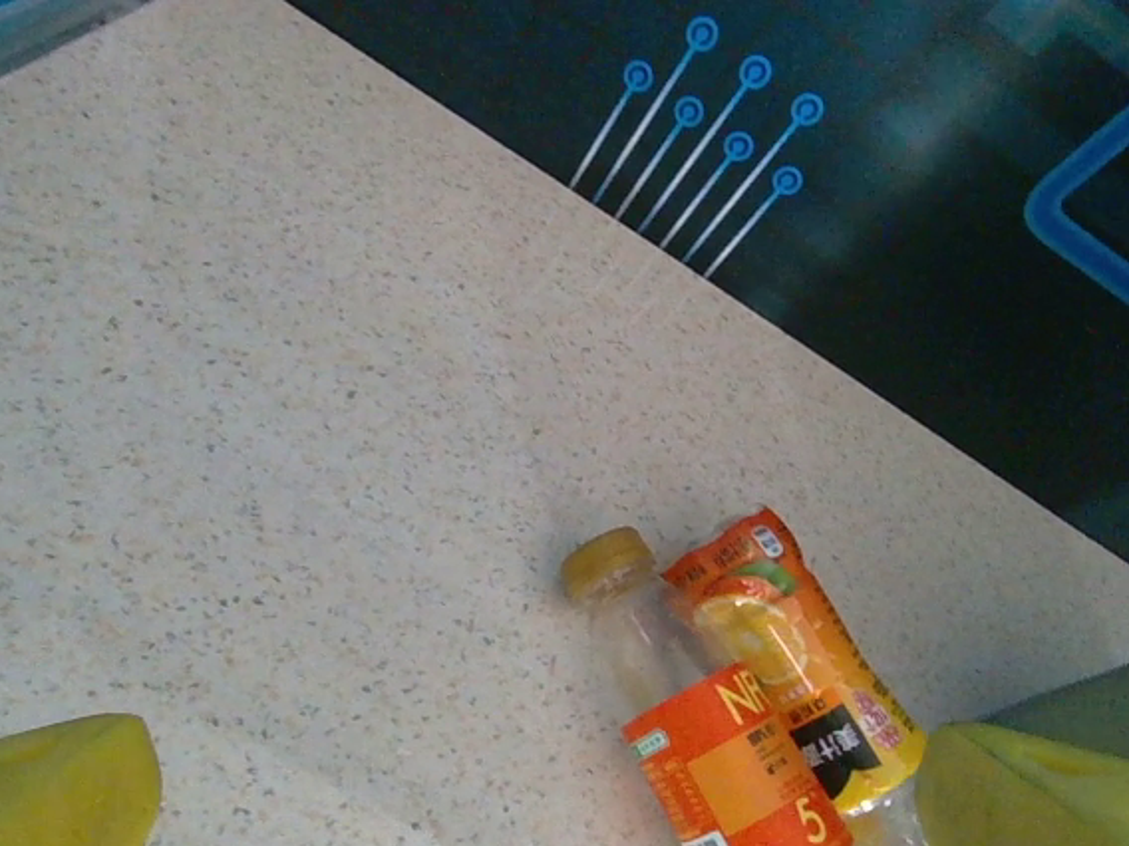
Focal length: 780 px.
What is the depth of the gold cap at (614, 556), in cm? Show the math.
True span ≈ 3.8 cm
Endpoints: (563, 580), (644, 543)
Apparent span = sqrt((644 - 563)^2 + (580 - 543)^2) = 89 px
Distance from the camera = focal length * true span / apparent span = 780 * 3.8 / 89 = 33.3 cm
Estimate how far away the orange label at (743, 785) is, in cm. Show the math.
True span ≈ 5.4 cm
Endpoints: (675, 825), (799, 754)
Apparent span = sqrt((799 - 675)^2 + (825 - 754)^2) = 143 px
Distance from the camera = focal length * true span / apparent span = 780 * 5.4 / 143 = 29.5 cm
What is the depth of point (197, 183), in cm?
38.4
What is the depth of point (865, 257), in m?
0.49
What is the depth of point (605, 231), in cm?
51.1
